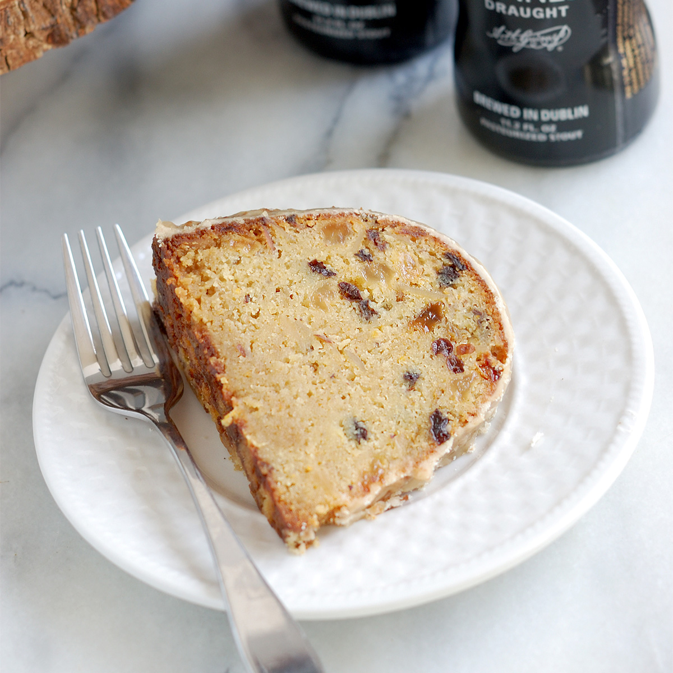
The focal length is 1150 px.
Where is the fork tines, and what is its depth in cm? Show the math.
Location: (127, 339)
Opposite edges: (97, 227), (119, 370)
Span in the image = sqrt((119 - 97)^2 + (370 - 227)^2) = 145 px
Physical span ≈ 4.2 cm
Depth = focal length * physical span / span in the image = 1150 * 4.2 / 145 = 33.3 cm
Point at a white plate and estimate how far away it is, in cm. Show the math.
Location: (462, 504)
Opposite edges: (76, 528), (646, 339)
Span in the image = sqrt((646 - 76)^2 + (528 - 339)^2) = 601 px
Physical span ≈ 16.2 cm
Depth = focal length * physical span / span in the image = 1150 * 16.2 / 601 = 31.0 cm
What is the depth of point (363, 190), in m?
0.375
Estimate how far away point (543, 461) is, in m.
0.302
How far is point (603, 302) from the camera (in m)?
0.330
